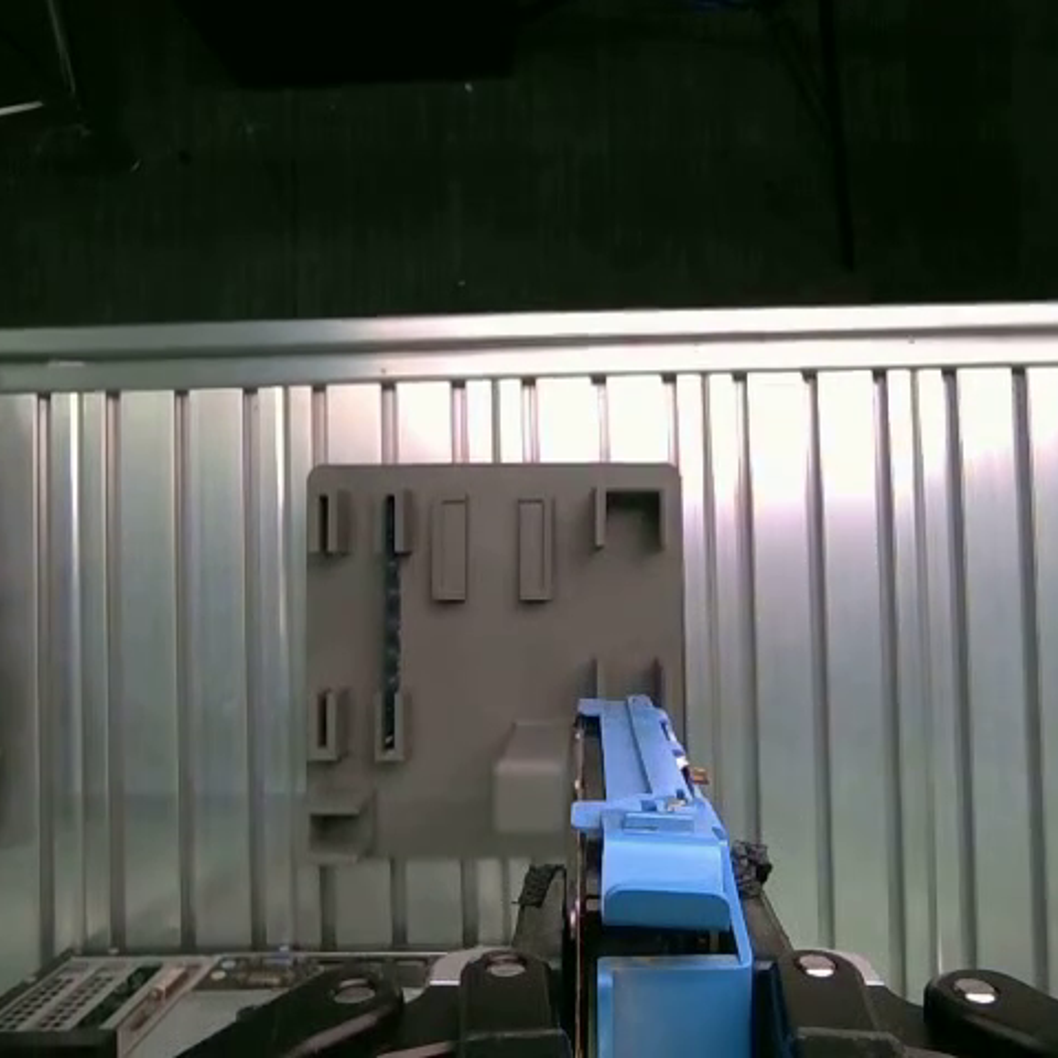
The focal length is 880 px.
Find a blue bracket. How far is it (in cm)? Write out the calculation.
Location: (668, 880)
Opposite edges: (603, 884), (732, 870)
Apparent size = sqrt((732 - 603)^2 + (884 - 870)^2) = 130 px
Physical size ≈ 2.0 cm
Depth = focal length * physical size / apparent size = 880 * 2.0 / 130 = 13.5 cm
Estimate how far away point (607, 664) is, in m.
0.48
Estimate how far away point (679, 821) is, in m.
0.15
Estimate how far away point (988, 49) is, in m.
1.31
